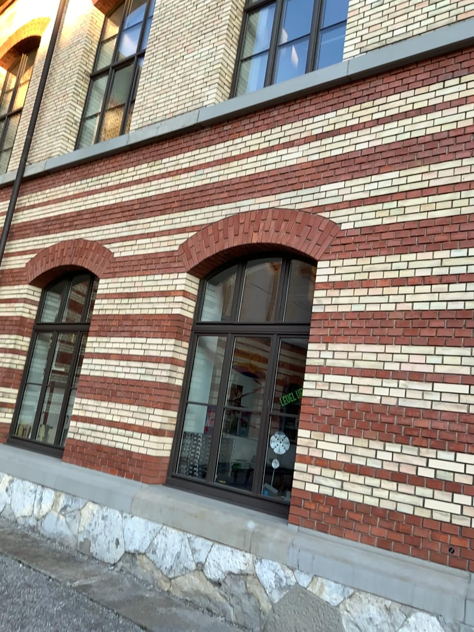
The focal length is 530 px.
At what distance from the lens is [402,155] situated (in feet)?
15.3

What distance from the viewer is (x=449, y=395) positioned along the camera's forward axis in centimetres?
387

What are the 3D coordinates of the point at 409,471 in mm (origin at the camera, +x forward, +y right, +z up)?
(3926, 1299, -1214)

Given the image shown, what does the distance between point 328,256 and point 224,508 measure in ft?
8.19

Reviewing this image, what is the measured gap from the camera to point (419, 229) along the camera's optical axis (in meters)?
4.34

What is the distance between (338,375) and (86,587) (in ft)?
9.38

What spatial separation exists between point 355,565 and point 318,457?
2.81 ft

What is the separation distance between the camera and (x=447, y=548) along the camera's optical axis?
363 centimetres

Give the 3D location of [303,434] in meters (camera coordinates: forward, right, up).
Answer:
(4.52, 0.58, -1.08)

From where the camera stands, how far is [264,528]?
14.6 feet

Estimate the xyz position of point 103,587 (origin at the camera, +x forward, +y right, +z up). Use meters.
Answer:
(4.59, -1.16, -2.44)

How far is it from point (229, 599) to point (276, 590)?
48cm

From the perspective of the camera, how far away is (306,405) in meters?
4.60

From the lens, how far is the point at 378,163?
15.7 feet

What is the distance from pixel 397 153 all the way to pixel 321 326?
5.55 ft

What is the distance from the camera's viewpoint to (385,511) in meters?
3.95

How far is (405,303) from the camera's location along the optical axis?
4266 mm
